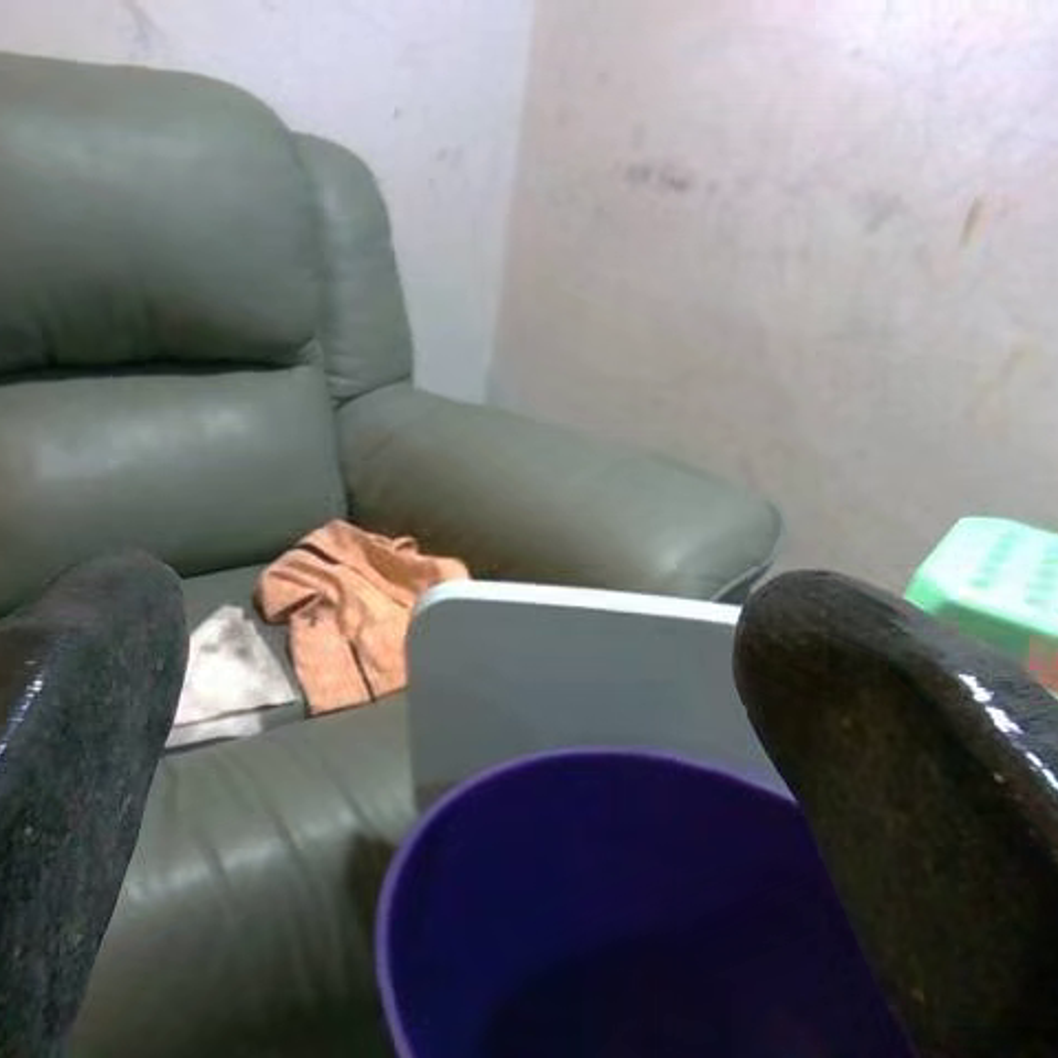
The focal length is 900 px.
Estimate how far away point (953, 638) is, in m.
0.075
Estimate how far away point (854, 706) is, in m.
0.078
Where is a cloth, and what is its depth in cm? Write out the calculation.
Pixel: (347, 585)
Edge pixels: (291, 645), (455, 557)
Span in pixels = sqrt((455 - 291)^2 + (645 - 557)^2) = 186 px
Actual span: about 19.4 cm
Depth = focal length * actual span / span in pixels = 900 * 19.4 / 186 = 93.9 cm
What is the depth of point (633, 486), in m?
0.939
